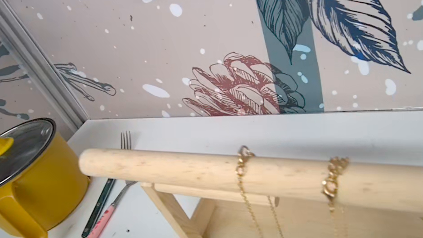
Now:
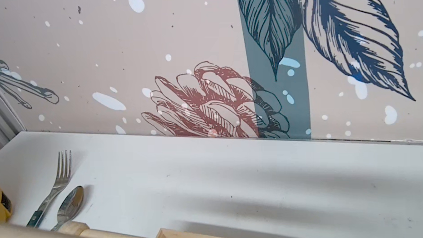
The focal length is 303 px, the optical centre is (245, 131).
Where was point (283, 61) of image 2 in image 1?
[296, 48]
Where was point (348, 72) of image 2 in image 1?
[351, 53]
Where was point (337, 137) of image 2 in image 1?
[346, 109]
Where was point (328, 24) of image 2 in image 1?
[331, 14]
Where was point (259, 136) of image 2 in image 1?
[280, 112]
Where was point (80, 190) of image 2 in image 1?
hidden
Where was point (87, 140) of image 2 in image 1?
[140, 123]
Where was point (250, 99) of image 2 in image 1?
[270, 81]
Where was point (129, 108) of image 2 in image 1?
[172, 95]
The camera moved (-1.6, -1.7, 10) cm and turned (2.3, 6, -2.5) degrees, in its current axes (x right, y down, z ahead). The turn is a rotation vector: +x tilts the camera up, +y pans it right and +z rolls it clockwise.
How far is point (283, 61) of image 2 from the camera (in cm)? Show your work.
In image 1: (296, 48)
Lens distortion: small, but non-square pixels can throw off triangulation
Depth ≈ 43.3 cm
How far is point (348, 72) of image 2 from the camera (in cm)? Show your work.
In image 1: (351, 53)
Lens distortion: small, but non-square pixels can throw off triangulation
Depth ≈ 41.8 cm
